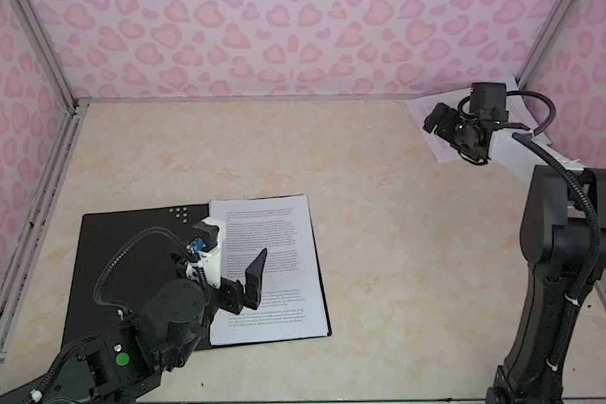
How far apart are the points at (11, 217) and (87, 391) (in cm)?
62.1
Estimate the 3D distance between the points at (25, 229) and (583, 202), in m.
1.05
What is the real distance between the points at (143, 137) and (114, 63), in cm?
20.3
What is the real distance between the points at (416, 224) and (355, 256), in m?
0.16
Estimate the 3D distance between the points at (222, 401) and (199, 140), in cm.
57.7
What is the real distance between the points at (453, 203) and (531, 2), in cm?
49.1
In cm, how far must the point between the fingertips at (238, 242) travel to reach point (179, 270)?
11.0
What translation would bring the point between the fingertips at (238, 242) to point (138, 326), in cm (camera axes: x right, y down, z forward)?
-11.5, 6.8, -16.4
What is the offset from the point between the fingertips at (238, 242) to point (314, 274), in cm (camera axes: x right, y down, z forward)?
13.8, 10.1, 17.4
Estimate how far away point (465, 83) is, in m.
1.24
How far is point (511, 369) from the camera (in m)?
0.67
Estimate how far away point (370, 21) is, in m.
1.10
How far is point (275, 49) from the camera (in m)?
1.16
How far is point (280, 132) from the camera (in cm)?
117.0
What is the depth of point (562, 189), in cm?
58.2
